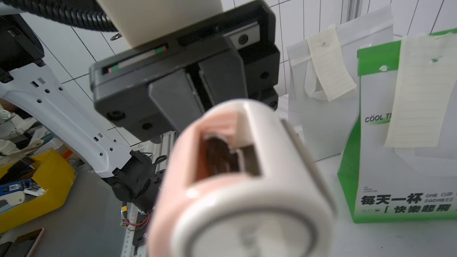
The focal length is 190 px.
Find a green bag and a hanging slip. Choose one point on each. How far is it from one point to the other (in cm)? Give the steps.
Green bag: pixel (419, 188), depth ≈ 28.2 cm
Hanging slip: pixel (330, 68), depth ≈ 39.1 cm
Offset in the image plane ≈ 23.3 cm
Depth offset = 39.1 - 28.2 = 10.9 cm
Distance = √(offset in the image plane² + depth offset²) = √(23.3² + 10.9²) = 25.7 cm
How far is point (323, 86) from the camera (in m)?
0.391
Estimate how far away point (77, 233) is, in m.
0.464
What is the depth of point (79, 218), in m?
0.497
